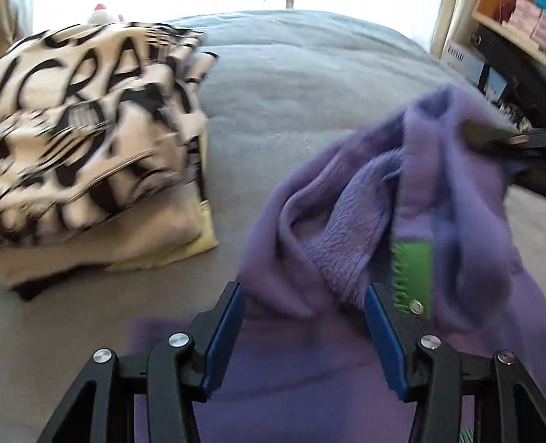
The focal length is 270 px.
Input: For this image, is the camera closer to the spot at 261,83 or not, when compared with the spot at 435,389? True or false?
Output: False.
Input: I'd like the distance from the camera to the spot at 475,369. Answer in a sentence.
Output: From the lens, the spot at 475,369 is about 56 millimeters away.
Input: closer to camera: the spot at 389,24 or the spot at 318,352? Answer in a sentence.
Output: Looking at the spot at 389,24 and the spot at 318,352, what sits nearer the lens is the spot at 318,352.
